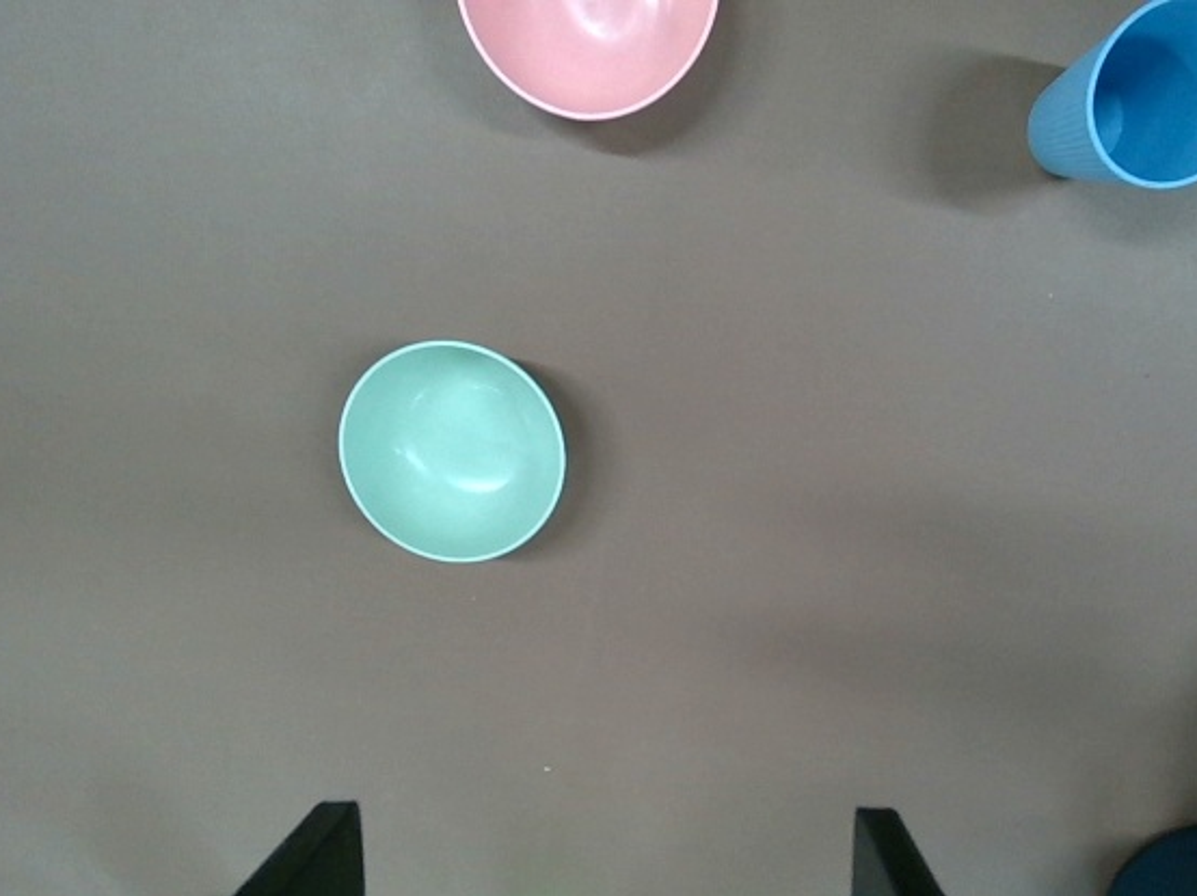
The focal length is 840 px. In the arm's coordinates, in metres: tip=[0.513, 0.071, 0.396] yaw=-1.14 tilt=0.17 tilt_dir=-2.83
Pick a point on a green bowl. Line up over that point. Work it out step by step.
Green bowl: at (452, 441)
Going straight down, the gripper lands at: (659, 442)
Error right in the image ≈ -0.134 m
Error up in the image ≈ 0.002 m
Image right, in the arm's axes = (cos(yaw), sin(yaw)) = (cos(-1.14), sin(-1.14)) = (0.418, -0.909)
Image up, in the arm's axes = (-sin(yaw), cos(yaw)) = (0.909, 0.418)
Move = error right * image right + error up * image up = -0.134 * (0.418, -0.909) + 0.002 * (0.909, 0.418) = (-0.054, 0.123) m
New position = tip + move = (0.513, 0.071) + (-0.054, 0.123) = (0.459, 0.194) m
Distance to move = sqrt((-0.054)^2 + 0.123^2) = 0.134 m
Already lined up (within 0.02 m)? 0.134 >= 0.02, so no
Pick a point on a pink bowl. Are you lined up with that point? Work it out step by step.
Pink bowl: at (586, 59)
Going straight down, the gripper lands at: (659, 442)
Error right in the image ≈ -0.038 m
Error up in the image ≈ 0.221 m
Image right, in the arm's axes = (cos(yaw), sin(yaw)) = (cos(-1.14), sin(-1.14)) = (0.418, -0.909)
Image up, in the arm's axes = (-sin(yaw), cos(yaw)) = (0.909, 0.418)
Move = error right * image right + error up * image up = -0.038 * (0.418, -0.909) + 0.221 * (0.909, 0.418) = (0.185, 0.127) m
New position = tip + move = (0.513, 0.071) + (0.185, 0.127) = (0.698, 0.198) m
Distance to move = sqrt(0.185^2 + 0.127^2) = 0.224 m
Lined up (within 0.02 m)? 0.224 >= 0.02, so no
